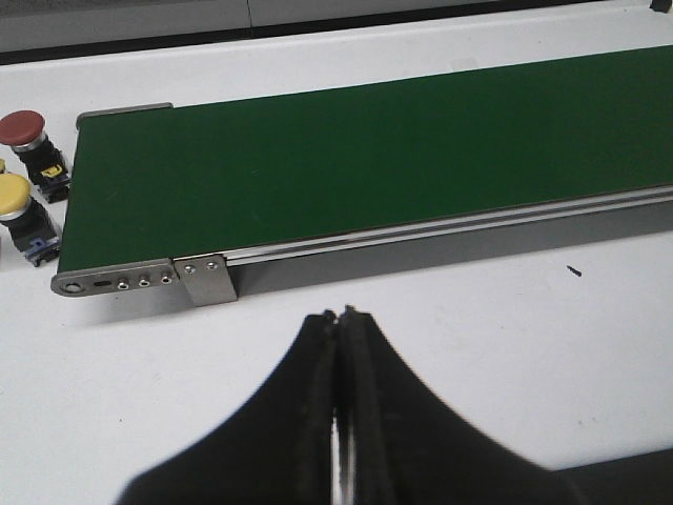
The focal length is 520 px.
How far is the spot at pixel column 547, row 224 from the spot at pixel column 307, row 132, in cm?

approx 22.8 cm

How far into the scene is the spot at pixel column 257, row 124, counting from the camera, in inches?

17.0 in or so.

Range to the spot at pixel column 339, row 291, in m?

Approximately 0.426 m.

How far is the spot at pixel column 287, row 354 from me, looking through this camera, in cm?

I'd say 9.1 cm.

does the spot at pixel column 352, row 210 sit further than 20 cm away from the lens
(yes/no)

Yes.

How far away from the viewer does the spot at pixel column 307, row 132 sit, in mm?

426 mm or so.

